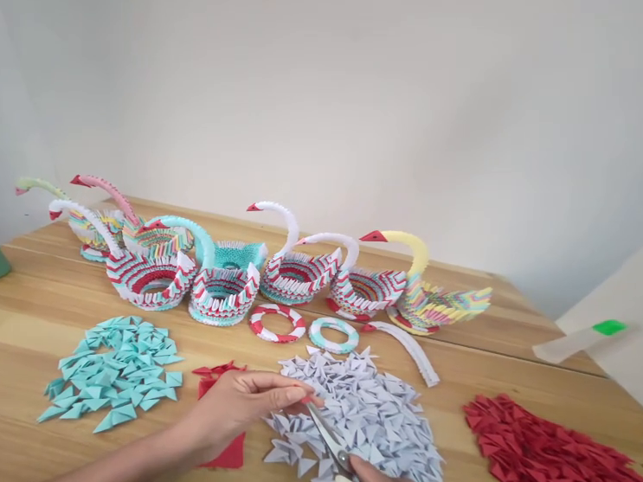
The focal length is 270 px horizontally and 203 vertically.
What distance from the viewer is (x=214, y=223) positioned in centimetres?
68.5

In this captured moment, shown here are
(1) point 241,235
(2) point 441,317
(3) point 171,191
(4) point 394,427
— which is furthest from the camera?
(1) point 241,235

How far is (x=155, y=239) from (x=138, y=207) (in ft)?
0.65

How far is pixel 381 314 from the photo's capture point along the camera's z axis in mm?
562

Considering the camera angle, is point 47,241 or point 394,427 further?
point 47,241

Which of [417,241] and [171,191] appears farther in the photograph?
[171,191]

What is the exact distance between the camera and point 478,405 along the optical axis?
42.7 cm

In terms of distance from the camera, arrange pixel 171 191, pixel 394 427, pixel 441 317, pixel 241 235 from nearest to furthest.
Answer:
pixel 394 427 → pixel 441 317 → pixel 171 191 → pixel 241 235

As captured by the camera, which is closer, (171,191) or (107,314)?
(107,314)

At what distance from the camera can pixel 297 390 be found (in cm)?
23.9

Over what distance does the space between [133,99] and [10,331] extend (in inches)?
24.21

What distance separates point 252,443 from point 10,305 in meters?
0.44

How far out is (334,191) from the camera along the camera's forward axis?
0.73m

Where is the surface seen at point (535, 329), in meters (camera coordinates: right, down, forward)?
(0.460, 0.266, 0.708)

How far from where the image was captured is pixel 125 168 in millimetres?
561

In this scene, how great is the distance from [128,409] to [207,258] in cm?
25.9

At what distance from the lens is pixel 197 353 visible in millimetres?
338

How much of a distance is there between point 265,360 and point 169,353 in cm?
14.0

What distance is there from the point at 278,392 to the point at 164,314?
0.27 m

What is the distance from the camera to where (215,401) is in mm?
210

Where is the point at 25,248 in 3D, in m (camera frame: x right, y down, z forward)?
(-0.575, 0.011, 0.416)

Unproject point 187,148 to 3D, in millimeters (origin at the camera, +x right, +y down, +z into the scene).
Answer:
(-296, -273, 590)

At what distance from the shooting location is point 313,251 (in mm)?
742
